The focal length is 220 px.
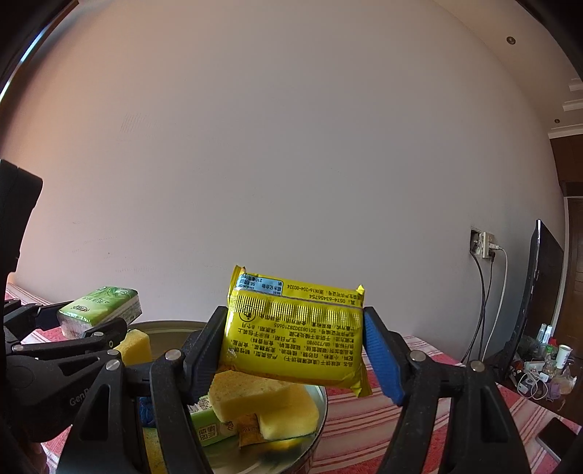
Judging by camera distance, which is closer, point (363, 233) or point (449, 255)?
point (363, 233)

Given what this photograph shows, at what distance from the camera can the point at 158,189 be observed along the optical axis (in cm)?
26.8

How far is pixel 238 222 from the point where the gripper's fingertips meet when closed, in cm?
20.6

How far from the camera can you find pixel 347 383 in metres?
0.092

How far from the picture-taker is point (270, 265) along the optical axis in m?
0.321

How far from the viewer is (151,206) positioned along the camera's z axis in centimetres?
26.8

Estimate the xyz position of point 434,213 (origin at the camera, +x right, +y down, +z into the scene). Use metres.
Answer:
(0.295, -0.078, 0.400)

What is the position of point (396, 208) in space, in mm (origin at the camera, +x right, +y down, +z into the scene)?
(185, -78, 371)

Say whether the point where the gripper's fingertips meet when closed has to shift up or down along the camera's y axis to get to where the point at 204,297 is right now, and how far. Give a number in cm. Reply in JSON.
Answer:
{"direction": "down", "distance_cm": 3.0}

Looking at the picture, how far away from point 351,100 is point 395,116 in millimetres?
99

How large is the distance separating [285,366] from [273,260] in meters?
0.238

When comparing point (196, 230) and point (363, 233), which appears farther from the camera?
point (363, 233)

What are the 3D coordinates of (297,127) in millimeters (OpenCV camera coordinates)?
(5, -191, 308)

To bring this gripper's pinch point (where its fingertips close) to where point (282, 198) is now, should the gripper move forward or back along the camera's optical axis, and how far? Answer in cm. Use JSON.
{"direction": "forward", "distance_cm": 18.7}

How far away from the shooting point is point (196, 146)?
27.5 cm

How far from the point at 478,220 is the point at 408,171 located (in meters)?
0.298

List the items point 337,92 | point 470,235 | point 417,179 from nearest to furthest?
1. point 337,92
2. point 417,179
3. point 470,235

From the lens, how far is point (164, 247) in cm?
27.9

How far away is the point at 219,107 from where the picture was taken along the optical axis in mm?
274

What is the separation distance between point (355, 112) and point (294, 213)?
0.214 metres

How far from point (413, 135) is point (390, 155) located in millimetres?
91

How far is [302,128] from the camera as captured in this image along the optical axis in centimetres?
31.0

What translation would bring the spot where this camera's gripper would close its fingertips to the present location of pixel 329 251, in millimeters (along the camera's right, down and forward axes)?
(54, -37, 214)

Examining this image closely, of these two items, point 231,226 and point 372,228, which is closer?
point 231,226

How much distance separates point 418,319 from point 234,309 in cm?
45.2

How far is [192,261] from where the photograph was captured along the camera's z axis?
29.2 cm

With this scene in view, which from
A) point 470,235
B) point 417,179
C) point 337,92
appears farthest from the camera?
point 470,235
